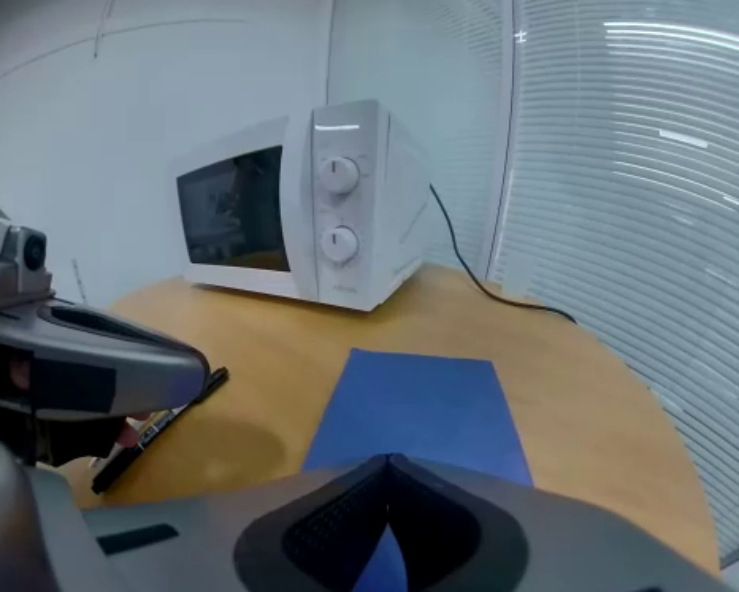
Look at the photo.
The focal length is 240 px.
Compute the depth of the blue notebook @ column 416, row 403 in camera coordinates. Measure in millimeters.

176

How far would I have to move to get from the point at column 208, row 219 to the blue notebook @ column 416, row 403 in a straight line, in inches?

16.5

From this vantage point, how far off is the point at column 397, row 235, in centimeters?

34.0

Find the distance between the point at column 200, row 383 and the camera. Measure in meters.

0.097

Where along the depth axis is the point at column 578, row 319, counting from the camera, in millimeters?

428

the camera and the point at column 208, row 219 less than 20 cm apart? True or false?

false

